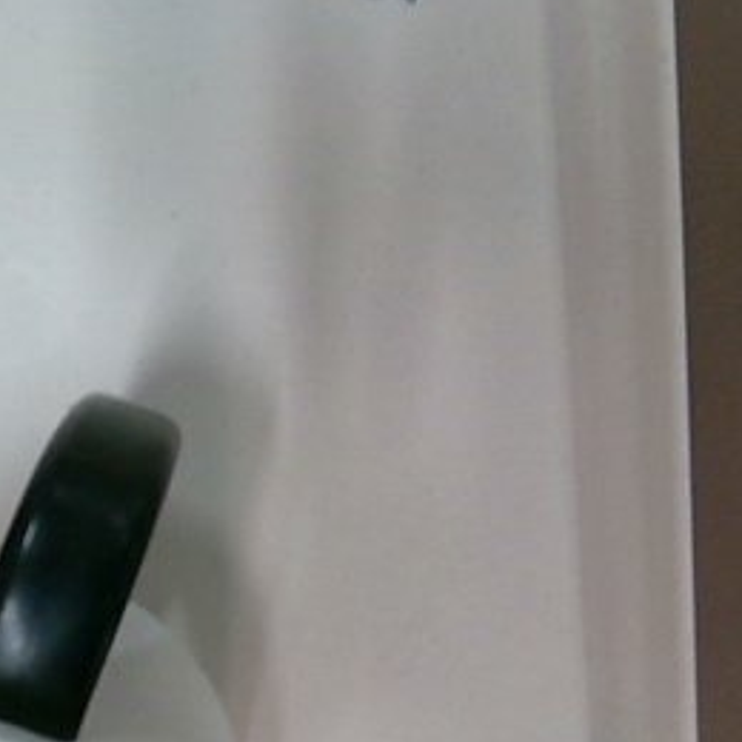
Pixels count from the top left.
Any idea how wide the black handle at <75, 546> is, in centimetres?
I'd say 1.6 centimeters.
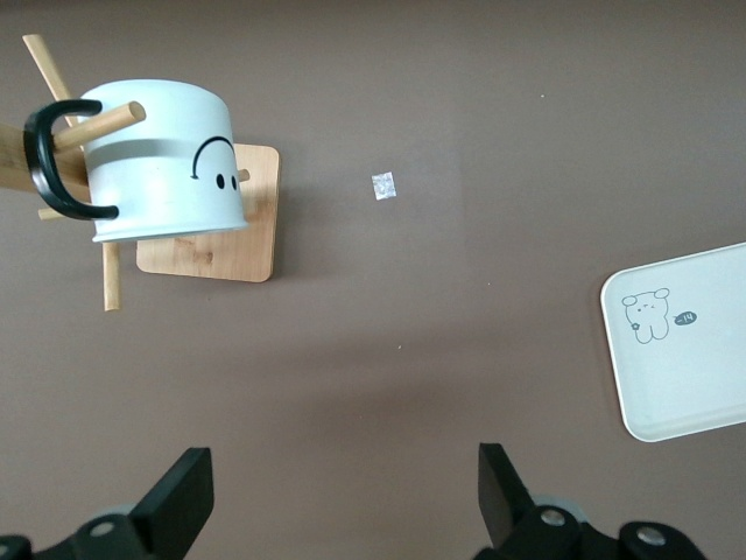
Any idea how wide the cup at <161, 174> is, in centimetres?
I'd say 11.2 centimeters.
